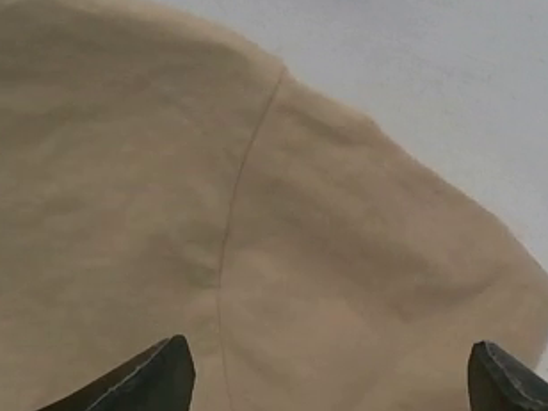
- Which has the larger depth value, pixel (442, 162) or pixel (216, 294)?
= pixel (442, 162)
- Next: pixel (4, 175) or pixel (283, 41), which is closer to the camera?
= pixel (4, 175)
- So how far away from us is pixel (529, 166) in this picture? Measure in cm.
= 39.4
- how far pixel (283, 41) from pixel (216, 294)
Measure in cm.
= 24.1
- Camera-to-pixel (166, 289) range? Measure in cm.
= 31.2
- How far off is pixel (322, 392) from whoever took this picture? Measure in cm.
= 30.9
